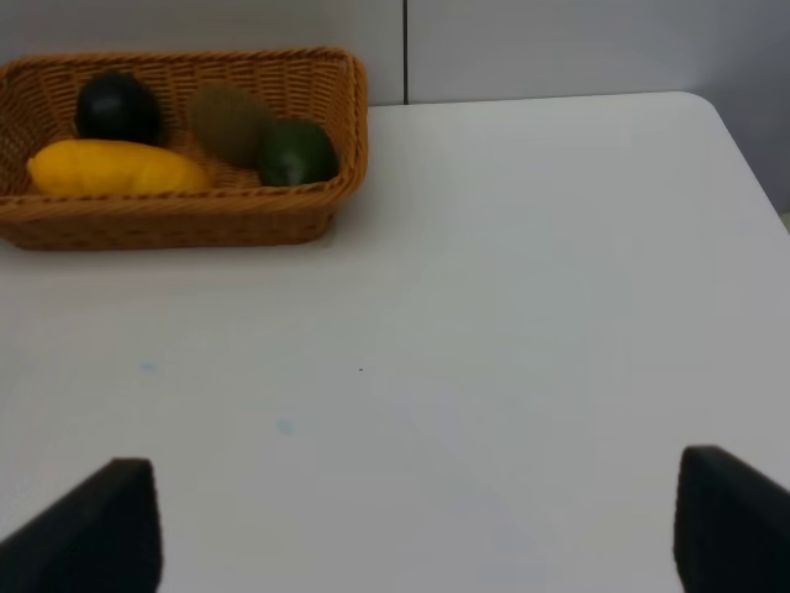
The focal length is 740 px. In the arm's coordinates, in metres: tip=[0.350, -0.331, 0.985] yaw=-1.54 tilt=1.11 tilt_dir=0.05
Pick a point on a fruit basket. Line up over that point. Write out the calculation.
Fruit basket: at (187, 210)
Where the gripper would land: below the image
Error right in the image ≈ -0.138 m
Error up in the image ≈ 0.285 m
Image right, in the arm's axes = (cos(yaw), sin(yaw)) = (cos(-1.54), sin(-1.54)) = (0.031, -1.000)
Image up, in the arm's axes = (-sin(yaw), cos(yaw)) = (1.000, 0.031)
Move = error right * image right + error up * image up = -0.138 * (0.031, -1.000) + 0.285 * (1.000, 0.031) = (0.281, 0.147) m
New position = tip + move = (0.350, -0.331) + (0.281, 0.147) = (0.631, -0.184) m
Length of the move = sqrt(0.281^2 + 0.147^2) = 0.317 m
Lined up already (within 0.02 m)? 0.317 >= 0.02, so no
